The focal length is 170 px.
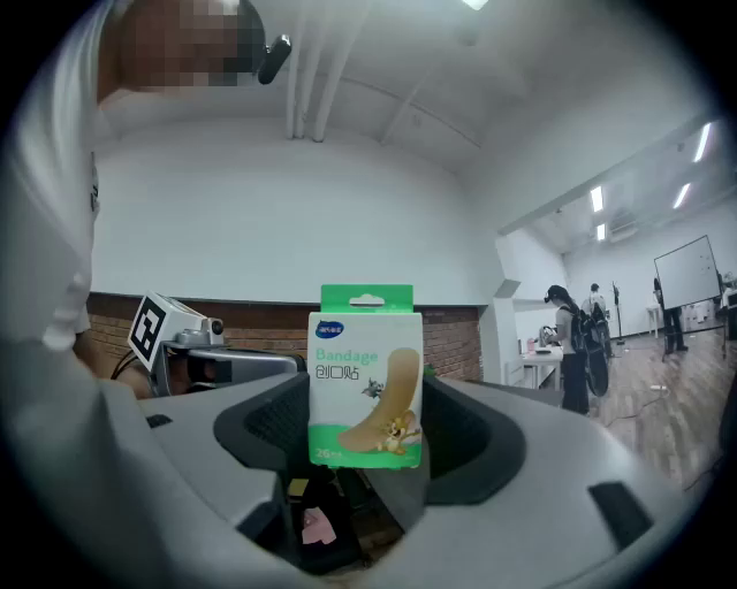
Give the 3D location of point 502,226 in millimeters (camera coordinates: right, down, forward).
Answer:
(1339, -667, 1472)

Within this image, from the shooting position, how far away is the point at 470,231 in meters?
1.698

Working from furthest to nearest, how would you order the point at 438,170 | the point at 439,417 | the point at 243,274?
1. the point at 438,170
2. the point at 243,274
3. the point at 439,417

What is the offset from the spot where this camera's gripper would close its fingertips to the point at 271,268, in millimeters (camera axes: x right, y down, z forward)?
(-530, -173, 744)

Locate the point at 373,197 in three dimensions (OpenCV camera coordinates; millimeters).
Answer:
(16, -727, 1249)

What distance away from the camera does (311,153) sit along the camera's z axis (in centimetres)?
112.5

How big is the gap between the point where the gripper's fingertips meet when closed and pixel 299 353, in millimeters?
976

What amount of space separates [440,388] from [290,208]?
3.876ft

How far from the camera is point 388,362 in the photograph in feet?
0.290

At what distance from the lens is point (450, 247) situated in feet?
4.843

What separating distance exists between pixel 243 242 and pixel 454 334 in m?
1.706

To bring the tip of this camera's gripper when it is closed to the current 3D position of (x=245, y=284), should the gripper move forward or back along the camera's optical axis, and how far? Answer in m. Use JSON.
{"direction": "forward", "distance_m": 0.673}

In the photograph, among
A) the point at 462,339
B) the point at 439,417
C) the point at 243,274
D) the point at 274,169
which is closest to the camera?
the point at 439,417

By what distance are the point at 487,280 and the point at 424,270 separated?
0.804 metres

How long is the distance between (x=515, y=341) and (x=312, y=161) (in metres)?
2.528

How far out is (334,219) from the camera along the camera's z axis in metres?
1.071

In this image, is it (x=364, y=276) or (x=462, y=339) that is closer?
(x=364, y=276)

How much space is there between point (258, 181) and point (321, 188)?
433 mm

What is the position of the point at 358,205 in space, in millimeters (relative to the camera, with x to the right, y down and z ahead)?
(-93, -618, 1175)

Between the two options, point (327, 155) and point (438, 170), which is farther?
point (438, 170)

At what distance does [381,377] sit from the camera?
0.280ft

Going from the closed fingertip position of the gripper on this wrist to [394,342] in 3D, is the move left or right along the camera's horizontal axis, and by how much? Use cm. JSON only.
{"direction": "right", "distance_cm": 1.9}

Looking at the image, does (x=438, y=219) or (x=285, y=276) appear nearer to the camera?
(x=285, y=276)

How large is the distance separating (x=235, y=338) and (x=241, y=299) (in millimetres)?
249

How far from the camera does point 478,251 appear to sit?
164.0cm

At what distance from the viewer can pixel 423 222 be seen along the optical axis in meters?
1.402

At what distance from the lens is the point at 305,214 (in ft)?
3.275
